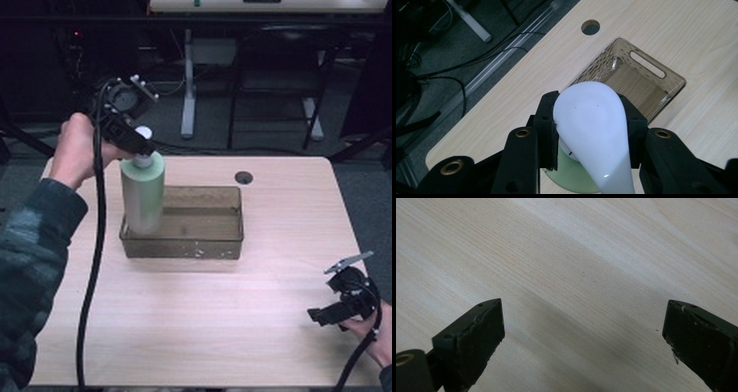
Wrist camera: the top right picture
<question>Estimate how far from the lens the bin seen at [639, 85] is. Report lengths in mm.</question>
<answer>391 mm</answer>
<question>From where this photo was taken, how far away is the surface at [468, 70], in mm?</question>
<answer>1263 mm</answer>
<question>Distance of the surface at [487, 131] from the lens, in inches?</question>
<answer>17.0 in</answer>
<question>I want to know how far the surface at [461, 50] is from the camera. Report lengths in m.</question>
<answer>1.328 m</answer>
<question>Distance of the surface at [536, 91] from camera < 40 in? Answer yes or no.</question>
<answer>yes</answer>
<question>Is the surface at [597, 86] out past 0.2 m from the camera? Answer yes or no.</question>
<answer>no</answer>
